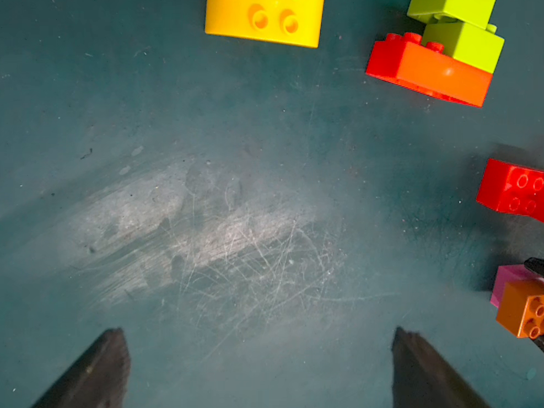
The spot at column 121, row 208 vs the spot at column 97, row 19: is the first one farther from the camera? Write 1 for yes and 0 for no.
1
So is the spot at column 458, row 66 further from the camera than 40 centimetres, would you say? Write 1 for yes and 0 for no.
0
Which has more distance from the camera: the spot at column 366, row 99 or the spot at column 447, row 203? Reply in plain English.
From the camera's viewpoint, the farther of the spot at column 447, row 203 and the spot at column 366, row 99 is the spot at column 447, row 203.
